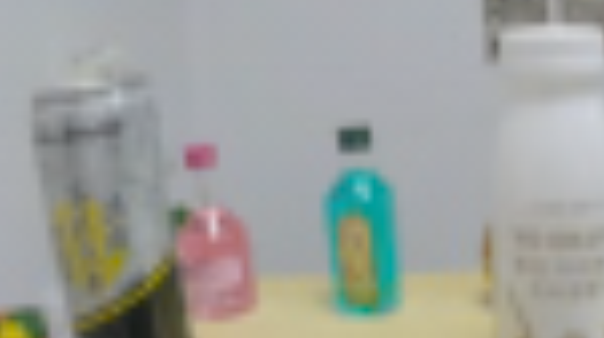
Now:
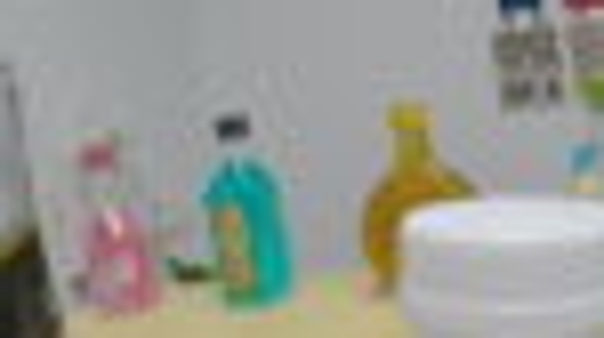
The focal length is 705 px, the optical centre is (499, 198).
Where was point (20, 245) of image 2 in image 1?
[164, 276]
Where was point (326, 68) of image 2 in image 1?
[313, 11]
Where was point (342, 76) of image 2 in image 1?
[329, 20]
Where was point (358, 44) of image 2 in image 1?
out of view
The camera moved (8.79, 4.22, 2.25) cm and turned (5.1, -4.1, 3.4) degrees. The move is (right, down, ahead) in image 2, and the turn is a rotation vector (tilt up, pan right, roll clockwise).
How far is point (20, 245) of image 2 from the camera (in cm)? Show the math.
Match in image 1: (164, 276)
Lens distortion: too large to triangulate
Depth ~ 24.9 cm
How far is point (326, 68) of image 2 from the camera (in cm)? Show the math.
Match in image 1: (313, 11)
Lens distortion: too large to triangulate
Depth ~ 205.6 cm
